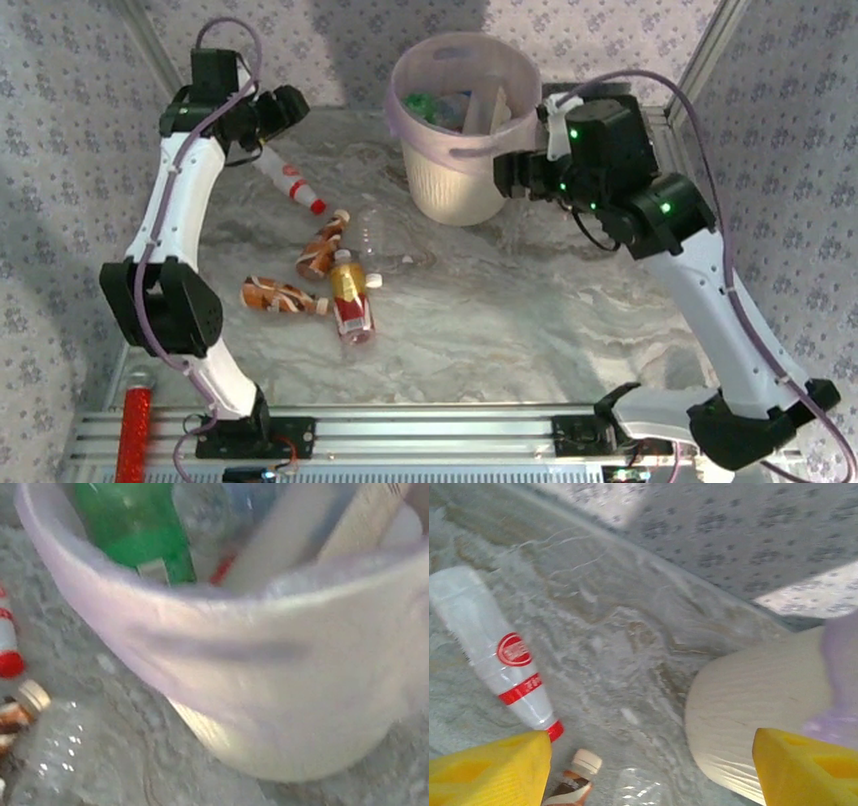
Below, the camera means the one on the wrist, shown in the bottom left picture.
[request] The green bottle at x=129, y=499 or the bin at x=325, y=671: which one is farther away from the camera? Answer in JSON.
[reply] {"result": "green bottle"}
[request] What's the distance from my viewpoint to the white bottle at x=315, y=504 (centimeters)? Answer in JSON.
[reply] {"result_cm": 30.8}
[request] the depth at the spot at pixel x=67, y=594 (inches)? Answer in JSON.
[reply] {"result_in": 9.7}
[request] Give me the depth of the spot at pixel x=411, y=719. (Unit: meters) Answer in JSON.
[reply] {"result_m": 0.468}
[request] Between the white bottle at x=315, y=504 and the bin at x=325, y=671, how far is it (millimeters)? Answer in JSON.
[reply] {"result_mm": 127}
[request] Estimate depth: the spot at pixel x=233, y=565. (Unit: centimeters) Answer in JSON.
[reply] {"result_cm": 29.9}
